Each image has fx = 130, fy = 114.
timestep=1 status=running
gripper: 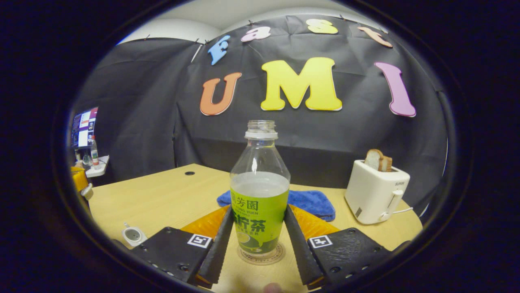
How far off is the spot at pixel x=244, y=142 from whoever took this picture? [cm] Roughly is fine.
62
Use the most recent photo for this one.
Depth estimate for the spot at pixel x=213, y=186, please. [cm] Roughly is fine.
50
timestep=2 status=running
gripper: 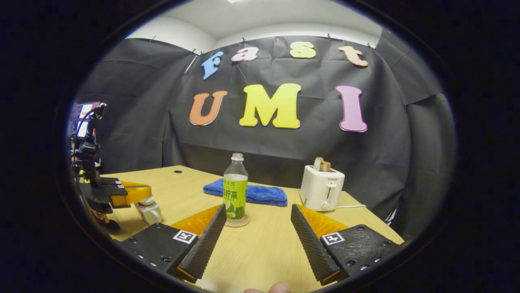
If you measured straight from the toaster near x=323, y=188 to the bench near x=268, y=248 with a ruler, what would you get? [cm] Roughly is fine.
27
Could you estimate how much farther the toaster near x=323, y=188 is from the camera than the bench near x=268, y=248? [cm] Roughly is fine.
17
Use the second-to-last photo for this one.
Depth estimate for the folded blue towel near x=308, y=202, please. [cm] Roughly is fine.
33
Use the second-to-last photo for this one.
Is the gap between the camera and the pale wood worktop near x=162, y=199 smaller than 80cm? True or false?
True.
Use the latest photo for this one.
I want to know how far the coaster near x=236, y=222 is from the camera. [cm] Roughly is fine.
31
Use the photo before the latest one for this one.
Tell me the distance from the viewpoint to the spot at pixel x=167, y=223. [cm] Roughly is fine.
22
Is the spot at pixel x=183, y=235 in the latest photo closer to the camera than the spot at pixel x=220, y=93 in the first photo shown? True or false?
True.
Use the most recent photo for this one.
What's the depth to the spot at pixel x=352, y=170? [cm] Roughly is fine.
54
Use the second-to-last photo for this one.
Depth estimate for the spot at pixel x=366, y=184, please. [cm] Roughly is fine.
25
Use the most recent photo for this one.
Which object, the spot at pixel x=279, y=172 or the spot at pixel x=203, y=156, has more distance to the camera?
spot at pixel x=203, y=156
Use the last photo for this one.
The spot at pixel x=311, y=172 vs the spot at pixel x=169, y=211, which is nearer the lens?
spot at pixel x=169, y=211
